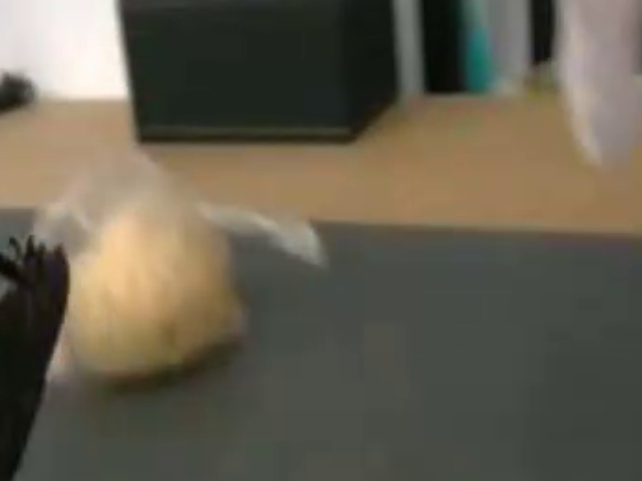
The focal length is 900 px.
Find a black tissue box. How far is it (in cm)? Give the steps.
Pixel: (282, 54)
Opposite edges: (129, 65), (394, 43)
Span in pixels = sqrt((394 - 129)**2 + (65 - 43)**2) = 266 px
Real span ~ 22.3 cm
Distance from the camera = focal length * real span / span in pixels = 900 * 22.3 / 266 = 75.5 cm
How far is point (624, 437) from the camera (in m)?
0.36
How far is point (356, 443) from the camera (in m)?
0.38
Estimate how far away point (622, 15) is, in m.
0.20
